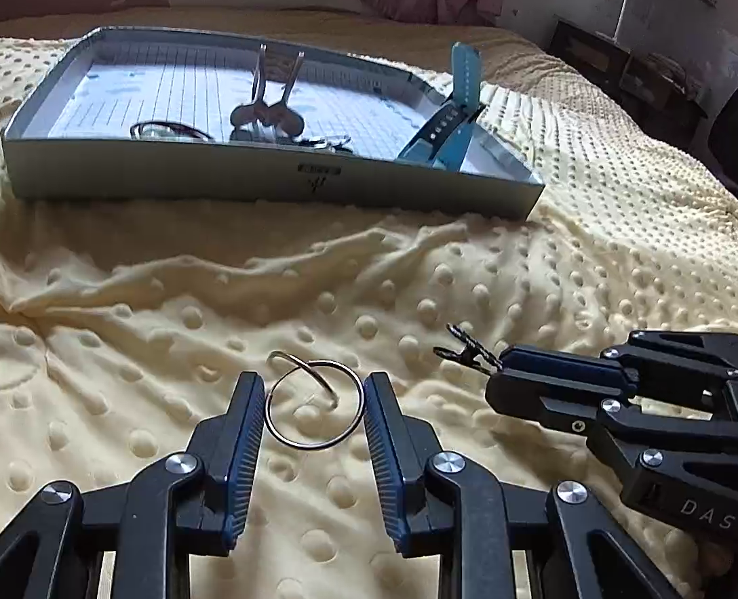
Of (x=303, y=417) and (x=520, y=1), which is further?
(x=520, y=1)

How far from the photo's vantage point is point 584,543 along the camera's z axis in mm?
58

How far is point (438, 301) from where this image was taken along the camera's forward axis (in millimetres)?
197

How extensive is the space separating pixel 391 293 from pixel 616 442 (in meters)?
0.119

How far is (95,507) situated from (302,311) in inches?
4.89

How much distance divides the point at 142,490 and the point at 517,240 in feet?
0.800

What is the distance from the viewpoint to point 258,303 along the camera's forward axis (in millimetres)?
172

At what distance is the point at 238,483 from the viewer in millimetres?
79

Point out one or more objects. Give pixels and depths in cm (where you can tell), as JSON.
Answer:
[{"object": "blanket", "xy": [49, 282], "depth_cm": 13.4}, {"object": "blue strap", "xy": [445, 127], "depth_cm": 24.1}, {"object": "metal clip", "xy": [266, 113], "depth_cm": 24.7}, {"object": "tray", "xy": [184, 177], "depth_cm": 18.1}, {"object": "rings", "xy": [315, 404]}]

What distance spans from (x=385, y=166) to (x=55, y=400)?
0.618ft

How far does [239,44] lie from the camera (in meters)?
0.339

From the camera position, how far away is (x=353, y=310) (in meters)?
0.188

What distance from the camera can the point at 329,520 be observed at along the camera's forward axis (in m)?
0.116

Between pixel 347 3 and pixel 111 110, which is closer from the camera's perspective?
pixel 111 110

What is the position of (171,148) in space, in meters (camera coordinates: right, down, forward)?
(-0.089, -0.069, 0.167)

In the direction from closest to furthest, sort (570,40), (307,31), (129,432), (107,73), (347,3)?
(129,432)
(107,73)
(307,31)
(347,3)
(570,40)

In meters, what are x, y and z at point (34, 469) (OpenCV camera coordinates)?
(-0.097, 0.054, 0.088)

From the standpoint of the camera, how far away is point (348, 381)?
0.540 feet
